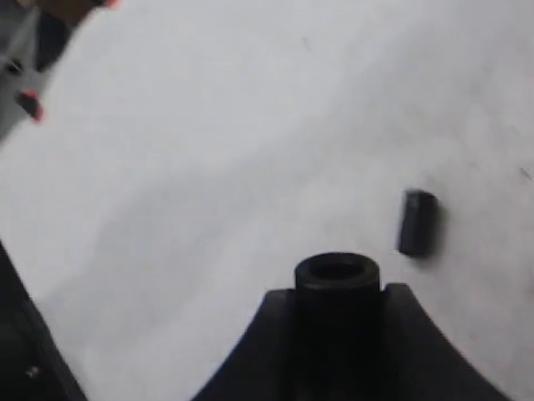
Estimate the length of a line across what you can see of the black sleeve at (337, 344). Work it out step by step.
Physical span ≈ 1.6 cm
Edge pixels: (300, 346), (381, 343)
Apparent span = √((381 - 300)² + (346 - 343)²) = 81 px
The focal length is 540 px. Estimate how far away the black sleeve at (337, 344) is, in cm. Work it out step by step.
Depth = focal length × physical span / apparent span = 540 × 1.6 / 81 = 10.7 cm
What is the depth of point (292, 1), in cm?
45.2
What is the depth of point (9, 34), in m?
3.010
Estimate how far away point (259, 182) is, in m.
0.377
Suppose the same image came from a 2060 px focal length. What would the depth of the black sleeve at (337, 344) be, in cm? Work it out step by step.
Depth = focal length × physical span / apparent span = 2060 × 1.6 / 81 = 40.7 cm
